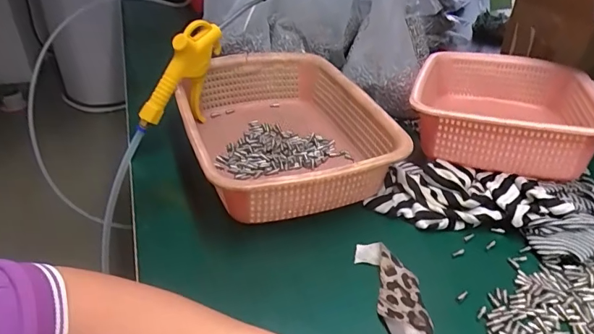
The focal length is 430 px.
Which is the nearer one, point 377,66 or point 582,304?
point 582,304

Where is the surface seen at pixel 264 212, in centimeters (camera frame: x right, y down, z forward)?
(-3.2, 4.4, 42.2)

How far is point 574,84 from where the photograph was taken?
57.6 cm

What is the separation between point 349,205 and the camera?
0.460 meters

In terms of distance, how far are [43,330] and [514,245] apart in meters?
0.404

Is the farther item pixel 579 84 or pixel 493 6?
pixel 493 6

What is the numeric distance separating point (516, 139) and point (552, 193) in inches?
2.95

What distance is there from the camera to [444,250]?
415 mm

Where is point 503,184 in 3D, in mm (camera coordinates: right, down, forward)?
(221, 19, 451)

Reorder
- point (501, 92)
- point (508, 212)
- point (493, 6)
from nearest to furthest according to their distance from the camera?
point (508, 212) < point (501, 92) < point (493, 6)

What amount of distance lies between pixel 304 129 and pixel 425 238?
0.269 meters

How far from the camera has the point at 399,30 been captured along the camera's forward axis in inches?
23.82

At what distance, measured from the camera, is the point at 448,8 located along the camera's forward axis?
88.8cm

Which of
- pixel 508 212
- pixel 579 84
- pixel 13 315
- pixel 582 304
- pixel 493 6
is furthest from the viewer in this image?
pixel 493 6

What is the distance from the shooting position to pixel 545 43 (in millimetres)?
670

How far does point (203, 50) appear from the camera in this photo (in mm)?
529

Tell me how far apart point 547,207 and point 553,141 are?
0.220 ft

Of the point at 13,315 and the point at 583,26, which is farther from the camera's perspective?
the point at 583,26

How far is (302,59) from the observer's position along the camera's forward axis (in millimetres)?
634

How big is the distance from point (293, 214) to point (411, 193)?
0.129 meters

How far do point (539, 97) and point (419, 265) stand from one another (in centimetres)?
40.8

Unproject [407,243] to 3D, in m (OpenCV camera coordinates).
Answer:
(0.109, 0.076, 0.419)

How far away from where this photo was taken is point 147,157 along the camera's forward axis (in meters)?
0.557
